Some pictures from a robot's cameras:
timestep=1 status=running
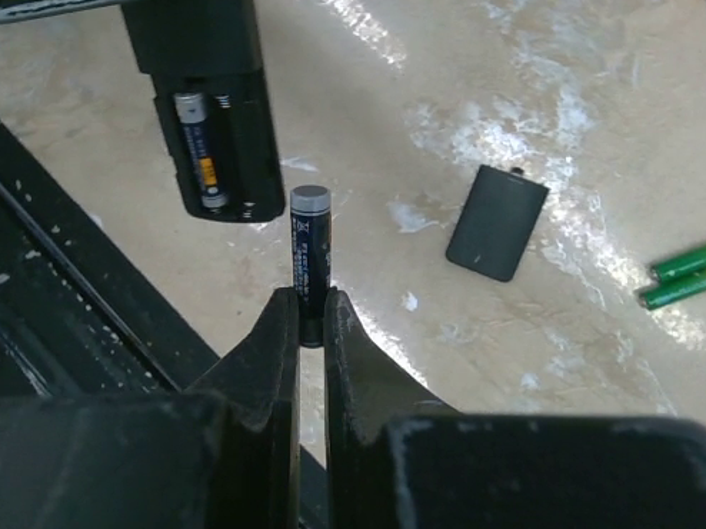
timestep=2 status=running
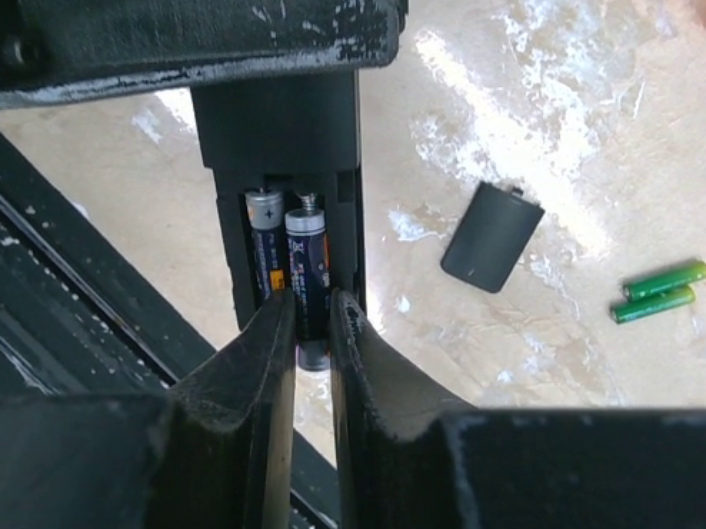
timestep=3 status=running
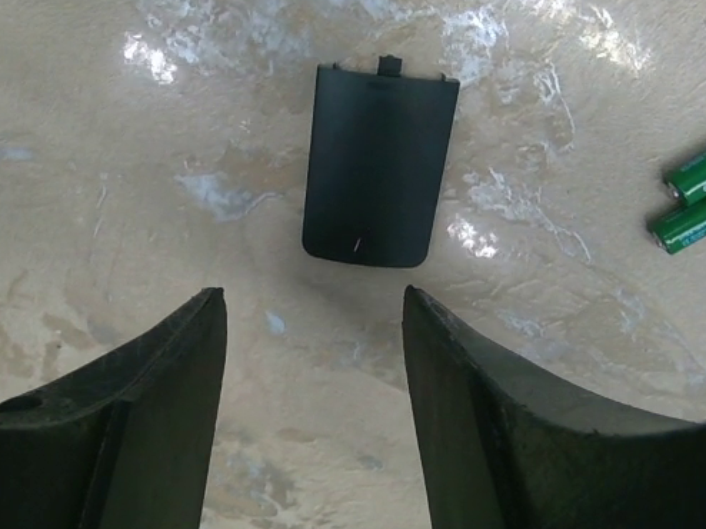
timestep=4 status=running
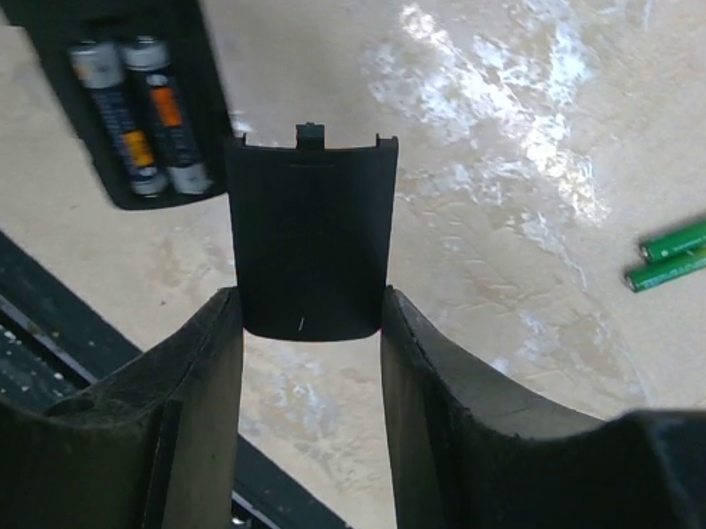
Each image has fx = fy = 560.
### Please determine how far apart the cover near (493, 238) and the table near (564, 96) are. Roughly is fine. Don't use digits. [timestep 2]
Three inches.

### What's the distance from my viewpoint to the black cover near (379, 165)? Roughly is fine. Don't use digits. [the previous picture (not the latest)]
Six inches.

